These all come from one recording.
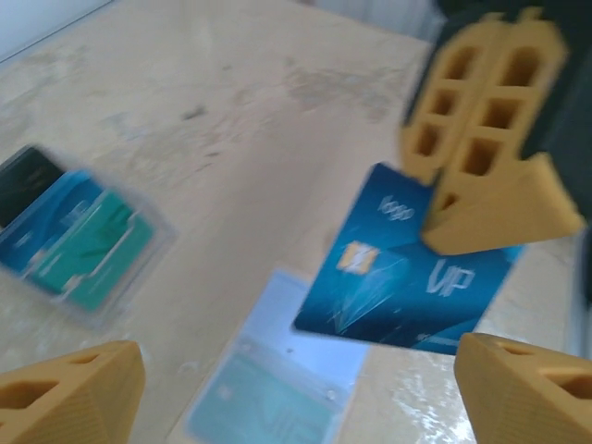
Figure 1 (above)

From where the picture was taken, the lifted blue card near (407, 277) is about 4.5 inches away.
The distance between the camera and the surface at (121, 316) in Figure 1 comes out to 11.6 inches.
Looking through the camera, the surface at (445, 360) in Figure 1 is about 11.2 inches away.
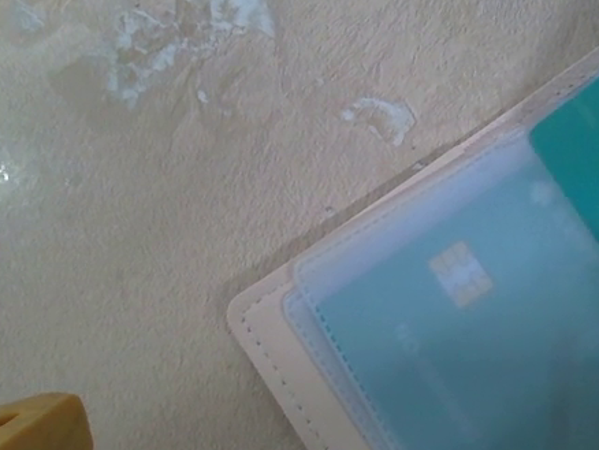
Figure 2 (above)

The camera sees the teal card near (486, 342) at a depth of 3.9 inches.
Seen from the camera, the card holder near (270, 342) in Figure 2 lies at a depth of 4.4 inches.
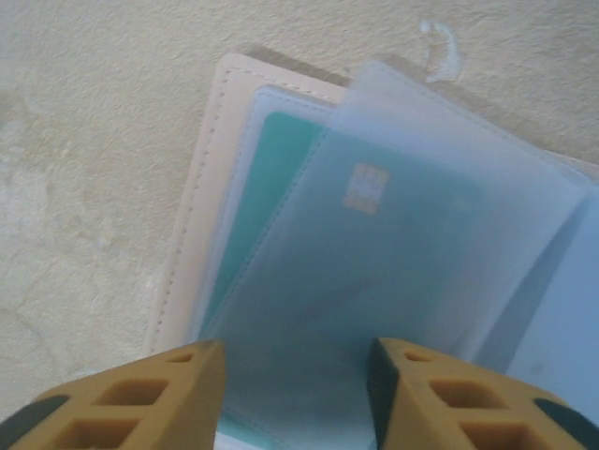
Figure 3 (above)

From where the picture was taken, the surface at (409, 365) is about 3.0 inches away.
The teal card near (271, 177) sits 3.6 inches from the camera.
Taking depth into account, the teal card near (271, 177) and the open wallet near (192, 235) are 1.1 inches apart.
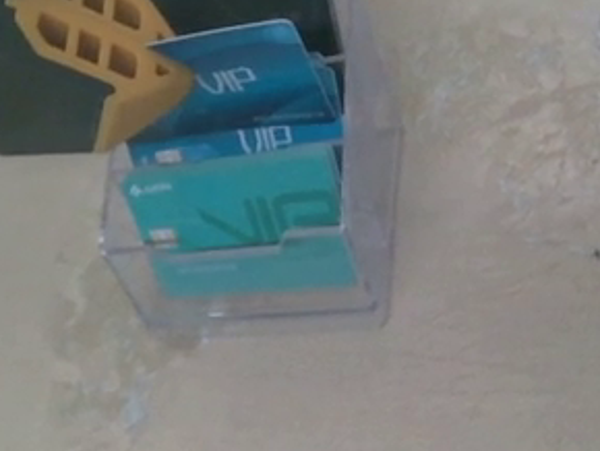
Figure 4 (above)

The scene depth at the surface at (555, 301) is 11.3 inches.
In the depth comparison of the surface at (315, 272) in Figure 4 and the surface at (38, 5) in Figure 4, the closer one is the surface at (38, 5) in Figure 4.
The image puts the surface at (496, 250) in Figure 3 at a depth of 3.3 inches.
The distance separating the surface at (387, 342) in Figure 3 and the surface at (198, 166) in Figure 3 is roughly 2.6 inches.
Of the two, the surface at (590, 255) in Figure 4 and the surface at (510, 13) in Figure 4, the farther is the surface at (510, 13) in Figure 4.
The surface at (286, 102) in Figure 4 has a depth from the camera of 12.0 inches.
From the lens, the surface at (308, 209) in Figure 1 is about 14.3 inches away.
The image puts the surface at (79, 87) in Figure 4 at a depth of 10.3 inches.
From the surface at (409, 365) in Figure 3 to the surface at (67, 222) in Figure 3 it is 4.1 inches.
